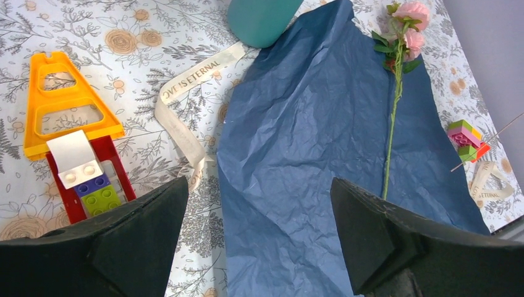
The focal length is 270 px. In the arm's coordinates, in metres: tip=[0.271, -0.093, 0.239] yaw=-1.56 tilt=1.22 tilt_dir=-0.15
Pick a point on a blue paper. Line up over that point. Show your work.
Blue paper: at (306, 129)
Where the gripper would land: (194, 214)
Gap right in the image ~ 0.168 m
Gap up in the image ~ 0.139 m
Image right, in the arm's axes = (cos(yaw), sin(yaw)) = (cos(-1.56), sin(-1.56)) = (0.011, -1.000)
Image up, in the arm's axes = (-sin(yaw), cos(yaw)) = (1.000, 0.011)
Move = gap right * image right + gap up * image up = 0.168 * (0.011, -1.000) + 0.139 * (1.000, 0.011) = (0.141, -0.166) m
Target = tip + move = (0.271, -0.093) + (0.141, -0.166) = (0.412, -0.259) m
Length of the move = sqrt(0.141**2 + (-0.166)**2) = 0.218 m
Lined up before moving (within 0.02 m)? 0.218 >= 0.02, so no
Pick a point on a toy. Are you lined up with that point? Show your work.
Toy: at (46, 101)
Where the gripper would land: (194, 214)
Gap right in the image ~ -0.178 m
Gap up in the image ~ 0.116 m
Image right, in the arm's axes = (cos(yaw), sin(yaw)) = (cos(-1.56), sin(-1.56)) = (0.011, -1.000)
Image up, in the arm's axes = (-sin(yaw), cos(yaw)) = (1.000, 0.011)
Move = gap right * image right + gap up * image up = -0.178 * (0.011, -1.000) + 0.116 * (1.000, 0.011) = (0.114, 0.179) m
Target = tip + move = (0.271, -0.093) + (0.114, 0.179) = (0.385, 0.086) m
Length of the move = sqrt(0.114**2 + 0.179**2) = 0.212 m
Lined up (within 0.02 m)? 0.212 >= 0.02, so no
